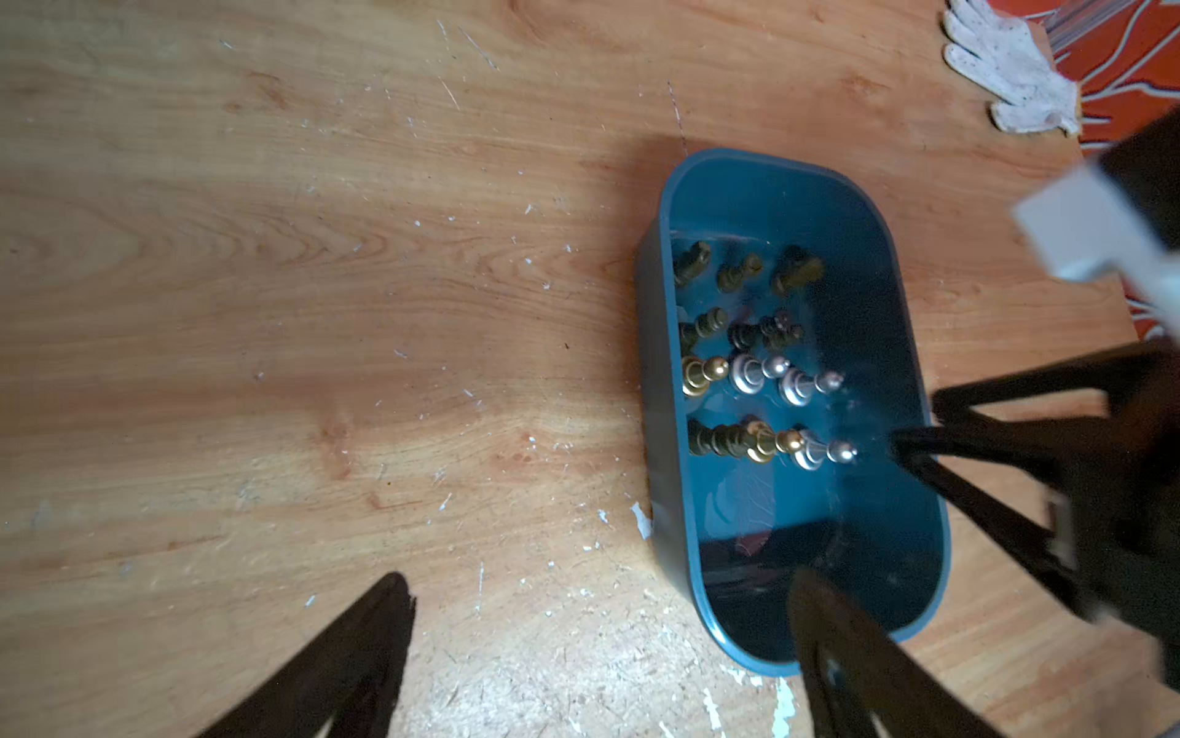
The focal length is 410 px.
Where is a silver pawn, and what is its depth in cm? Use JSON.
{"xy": [801, 385], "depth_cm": 27.6}
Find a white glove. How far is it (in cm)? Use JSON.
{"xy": [993, 52], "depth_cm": 46.0}
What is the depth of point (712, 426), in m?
0.263
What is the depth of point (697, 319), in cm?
24.9
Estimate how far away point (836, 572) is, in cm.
25.9
